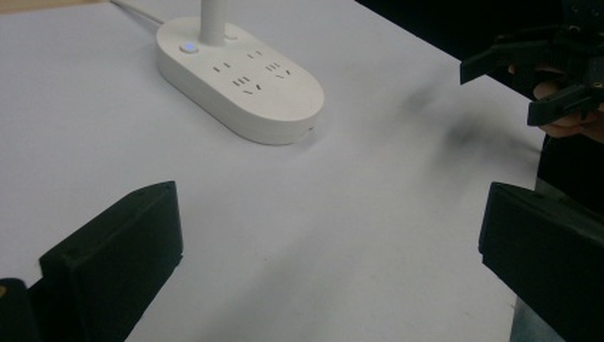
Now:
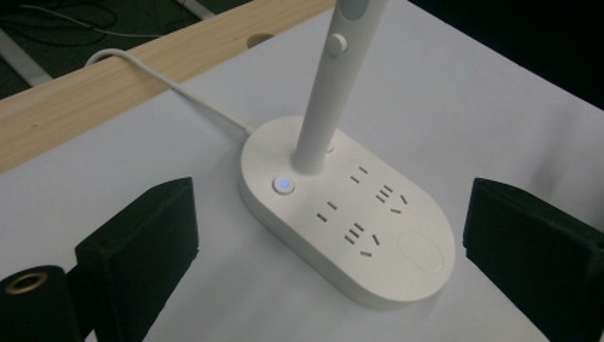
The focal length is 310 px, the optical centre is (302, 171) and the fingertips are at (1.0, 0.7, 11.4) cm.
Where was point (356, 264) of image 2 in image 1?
[239, 96]
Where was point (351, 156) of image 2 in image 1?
[250, 44]
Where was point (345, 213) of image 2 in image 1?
[236, 70]
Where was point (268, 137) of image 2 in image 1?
[182, 24]
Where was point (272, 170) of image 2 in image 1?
[182, 40]
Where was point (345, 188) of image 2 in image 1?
[240, 58]
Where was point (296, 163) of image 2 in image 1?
[201, 38]
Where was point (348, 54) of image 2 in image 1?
out of view
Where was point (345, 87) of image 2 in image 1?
out of view
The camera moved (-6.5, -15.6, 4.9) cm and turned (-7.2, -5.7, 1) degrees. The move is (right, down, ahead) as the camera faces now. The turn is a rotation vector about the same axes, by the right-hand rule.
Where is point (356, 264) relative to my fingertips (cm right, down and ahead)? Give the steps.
Same point in image 1: (239, 96)
Lens distortion: small
Corrected for the turn = (239, 96) rotated by (7.2, 5.7, -1) degrees = (267, 56)
Parallax in y = 56 - 264 = -208 px
Pixels from centre = 56 - 171 = -115 px
Depth = (focal length * move down - pixels from centre * move ahead) / parallax = (310 * (-15.6) - (-115) * 4.9) / (-208) = (-4836 - (-563.5)) / (-208) = -4272.5 / (-208) = 20.5 cm
Right of the camera = (x - centre x) * depth / focal length = (356 - 302) * 20.5 / 310 = 3.6 cm
Down from the camera = (y - centre y) * depth / focal length = (264 - 171) * 20.5 / 310 = 6.2 cm
From the fingertips = (right, down, depth) - fingertips = (3.6, 6.2, 20.5) - (1.0, 0.7, 11.4) = (2.6, 5.5, 9.1) cm
Would the fingertips close on that exact spot? no
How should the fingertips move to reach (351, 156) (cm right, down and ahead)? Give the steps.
Same point in image 1: (250, 44)
Lens distortion: small
Corrected for the turn = (250, 44) rotated by (7.2, 5.7, -1) degrees = (276, -2)
Parallax in y = -2 - 156 = -158 px
Pixels from centre = -2 - 171 = -173 px
Depth = (focal length * move down - pixels from centre * move ahead) / parallax = (310 * (-15.6) - (-173) * 4.9) / (-158) = (-4836 - (-847.7)) / (-158) = -3988.3 / (-158) = 25.2 cm
Right of the camera = (x - centre x) * depth / focal length = (351 - 302) * 25.2 / 310 = 4.0 cm
Down from the camera = (y - centre y) * depth / focal length = (156 - 171) * 25.2 / 310 = -1.2 cm
From the fingertips = (right, down, depth) - fingertips = (4.0, -1.2, 25.2) - (1.0, 0.7, 11.4) = (3.0, -1.9, 13.8) cm
Would the fingertips close on that exact spot? no
